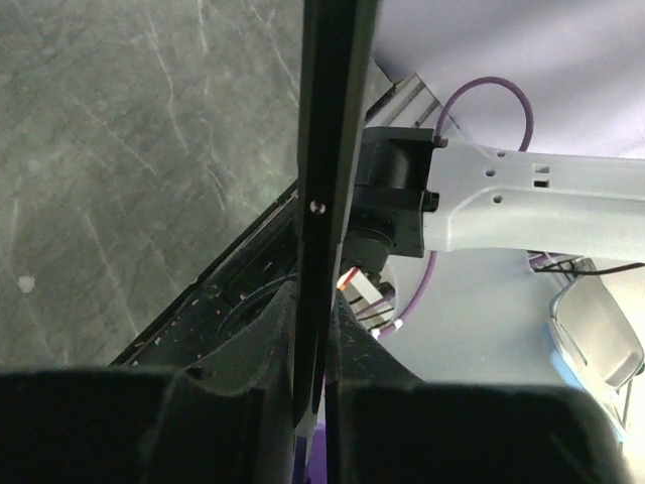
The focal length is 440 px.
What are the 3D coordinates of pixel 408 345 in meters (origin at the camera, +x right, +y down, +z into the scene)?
(0.087, 0.104, 0.434)

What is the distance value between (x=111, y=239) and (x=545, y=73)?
0.467m

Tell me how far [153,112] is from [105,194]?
0.268 ft

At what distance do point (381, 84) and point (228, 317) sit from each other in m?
0.340

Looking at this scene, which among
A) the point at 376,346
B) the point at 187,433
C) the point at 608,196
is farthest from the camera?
the point at 608,196

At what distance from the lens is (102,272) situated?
0.993ft

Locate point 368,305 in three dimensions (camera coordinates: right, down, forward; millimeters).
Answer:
(43, 58, 404)

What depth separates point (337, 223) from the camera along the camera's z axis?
78mm

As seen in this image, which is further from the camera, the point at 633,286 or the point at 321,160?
the point at 633,286

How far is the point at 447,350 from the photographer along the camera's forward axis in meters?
0.464

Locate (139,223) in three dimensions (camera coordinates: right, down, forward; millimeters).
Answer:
(-135, -14, 325)

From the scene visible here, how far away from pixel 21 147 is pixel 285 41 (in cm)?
26.9

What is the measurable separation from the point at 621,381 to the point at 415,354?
38.5cm

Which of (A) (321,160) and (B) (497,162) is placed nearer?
(A) (321,160)

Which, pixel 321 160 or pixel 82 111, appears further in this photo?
pixel 82 111

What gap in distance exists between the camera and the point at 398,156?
0.925 feet

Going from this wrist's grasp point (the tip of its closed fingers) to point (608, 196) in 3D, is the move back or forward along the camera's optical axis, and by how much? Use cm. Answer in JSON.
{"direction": "forward", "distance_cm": 9.1}

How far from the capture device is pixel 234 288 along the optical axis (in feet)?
1.133

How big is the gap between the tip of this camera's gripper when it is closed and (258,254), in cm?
22.0

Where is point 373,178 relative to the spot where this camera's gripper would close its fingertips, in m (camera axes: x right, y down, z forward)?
(0.035, -0.059, 0.129)

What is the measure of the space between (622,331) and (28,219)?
0.711m

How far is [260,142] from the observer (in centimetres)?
40.3

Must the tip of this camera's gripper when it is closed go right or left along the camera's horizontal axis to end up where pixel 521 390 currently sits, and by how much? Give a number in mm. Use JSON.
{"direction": "right", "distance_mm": 17}

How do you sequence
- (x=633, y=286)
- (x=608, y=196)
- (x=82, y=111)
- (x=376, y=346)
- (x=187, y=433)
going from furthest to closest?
1. (x=633, y=286)
2. (x=82, y=111)
3. (x=608, y=196)
4. (x=376, y=346)
5. (x=187, y=433)

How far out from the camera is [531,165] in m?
0.259

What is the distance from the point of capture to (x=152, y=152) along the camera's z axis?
344 millimetres

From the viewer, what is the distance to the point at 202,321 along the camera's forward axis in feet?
1.081
